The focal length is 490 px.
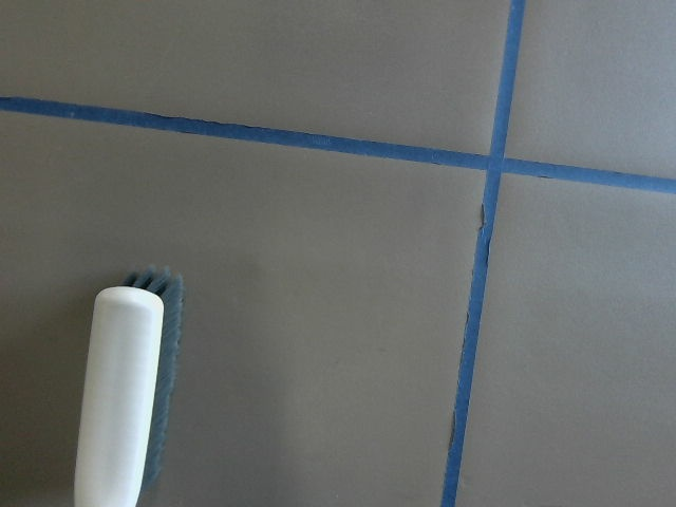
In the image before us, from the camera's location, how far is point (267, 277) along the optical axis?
13.28 inches

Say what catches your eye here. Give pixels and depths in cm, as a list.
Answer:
- brush (120, 391): 27.8 cm

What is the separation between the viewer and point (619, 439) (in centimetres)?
35.8

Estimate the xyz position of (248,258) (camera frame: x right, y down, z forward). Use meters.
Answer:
(-0.062, 0.004, 0.336)

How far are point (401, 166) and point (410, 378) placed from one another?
0.150 m

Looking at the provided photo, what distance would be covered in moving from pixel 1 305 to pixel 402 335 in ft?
0.903

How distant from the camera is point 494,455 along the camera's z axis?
1.161ft

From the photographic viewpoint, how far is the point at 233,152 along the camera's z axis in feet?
1.084

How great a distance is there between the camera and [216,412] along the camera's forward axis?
1.123ft

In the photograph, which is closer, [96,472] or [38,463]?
[96,472]

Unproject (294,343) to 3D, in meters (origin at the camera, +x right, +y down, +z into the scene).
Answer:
(-0.032, 0.064, 0.342)

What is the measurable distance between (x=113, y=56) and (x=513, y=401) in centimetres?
36.4

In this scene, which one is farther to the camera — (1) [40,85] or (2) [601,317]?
(2) [601,317]

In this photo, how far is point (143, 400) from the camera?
0.283m

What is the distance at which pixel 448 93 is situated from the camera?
0.334 meters

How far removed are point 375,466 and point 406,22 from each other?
0.310 meters

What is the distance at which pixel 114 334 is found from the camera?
277mm

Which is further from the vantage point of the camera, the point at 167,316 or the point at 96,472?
the point at 167,316
